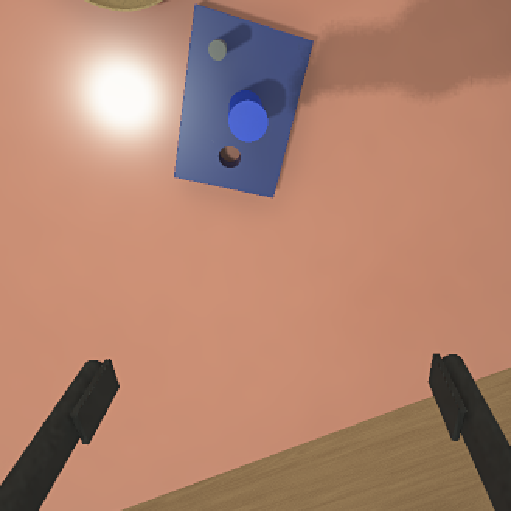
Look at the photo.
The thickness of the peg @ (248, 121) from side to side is 3cm.
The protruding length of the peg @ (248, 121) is 6cm.
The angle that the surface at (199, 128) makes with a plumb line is 90 deg.
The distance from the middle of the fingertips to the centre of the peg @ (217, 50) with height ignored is 8cm.
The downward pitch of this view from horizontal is 61 deg.
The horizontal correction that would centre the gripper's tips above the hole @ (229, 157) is 2cm.
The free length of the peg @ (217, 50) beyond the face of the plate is 6cm.
